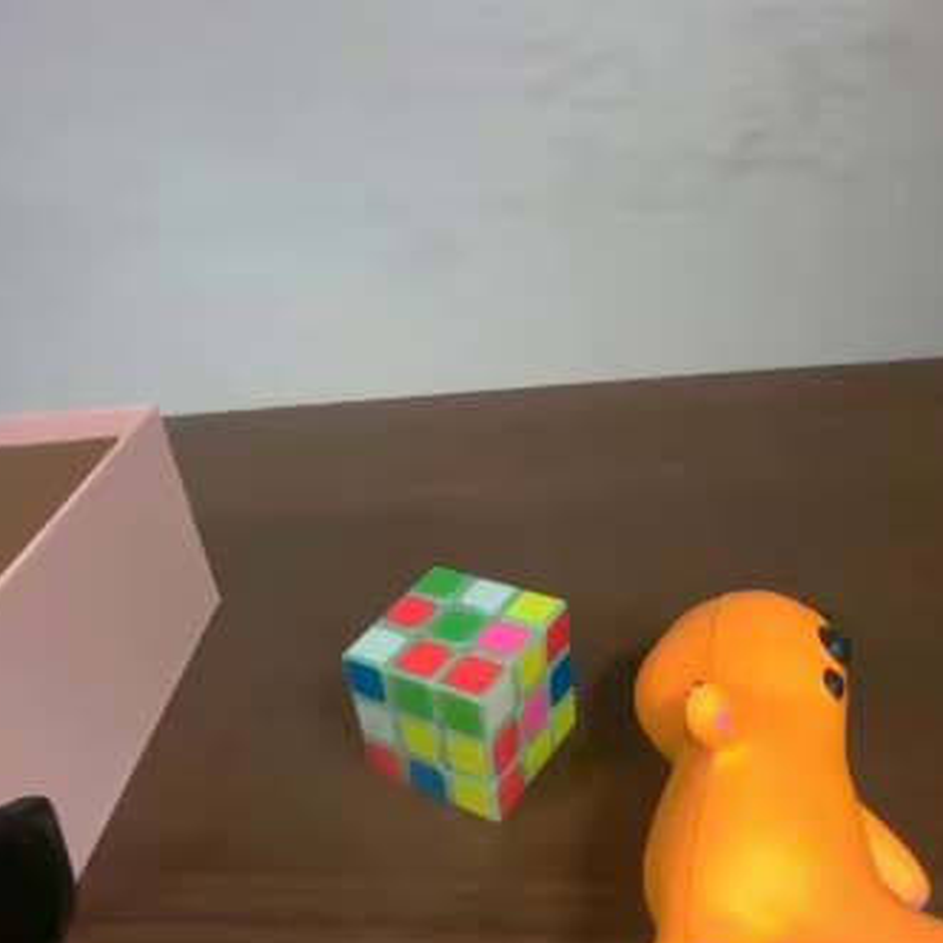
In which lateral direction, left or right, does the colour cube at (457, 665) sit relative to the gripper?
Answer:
left
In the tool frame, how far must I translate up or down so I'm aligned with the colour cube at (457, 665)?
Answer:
9.8 cm down
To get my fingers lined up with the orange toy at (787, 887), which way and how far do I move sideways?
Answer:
6.4 cm right
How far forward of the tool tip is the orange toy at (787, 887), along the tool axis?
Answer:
9.1 cm
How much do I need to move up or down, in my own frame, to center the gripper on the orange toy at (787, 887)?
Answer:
10.2 cm down
